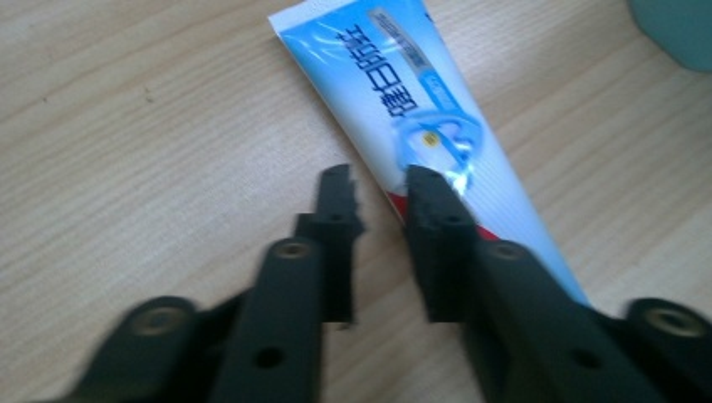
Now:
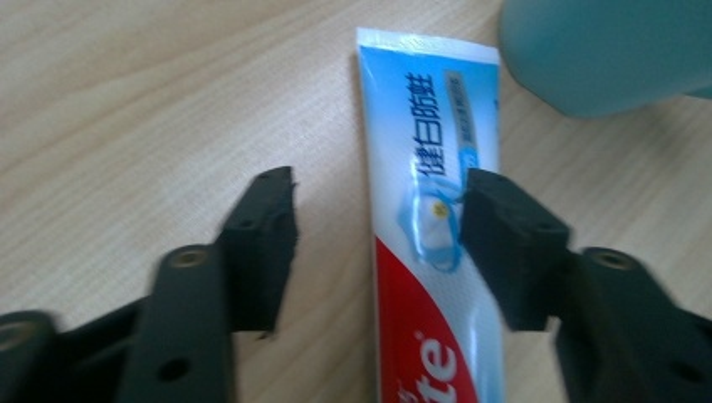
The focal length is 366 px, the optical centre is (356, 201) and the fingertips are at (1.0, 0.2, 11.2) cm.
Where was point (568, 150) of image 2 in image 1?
[680, 99]
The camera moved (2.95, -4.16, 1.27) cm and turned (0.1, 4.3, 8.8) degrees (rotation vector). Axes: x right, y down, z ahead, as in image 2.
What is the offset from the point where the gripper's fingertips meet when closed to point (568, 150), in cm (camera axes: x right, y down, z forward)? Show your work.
Match in image 1: (680, 99)
Lens distortion: small
Corrected for the turn = (680, 99) rotated by (-0.1, -4.3, -8.8) degrees = (616, 62)
Disparity in y = 62 - 150 = -88 px
Pixels from centre = 62 - 201 = -139 px
Depth = (focal length · move down - pixels from centre · move ahead) / disparity = (366 · (-4.16) - (-139) · 1.27) / (-88) = (-1522.56 - (-176.53)) / (-88) = -1346.03 / (-88) = 15.3 cm
Right of the camera = (x - centre x) · depth / focal length = (568 - 356) · 15.3 / 366 = 8.9 cm
Down from the camera = (y - centre y) · depth / focal length = (150 - 201) · 15.3 / 366 = -2.1 cm
Offset = (right, down, depth) - fingertips = (8.9, -2.1, 15.3) - (1.0, 0.2, 11.2) = (7.9, -2.3, 4.1) cm
Would the fingertips close on that exact spot? no
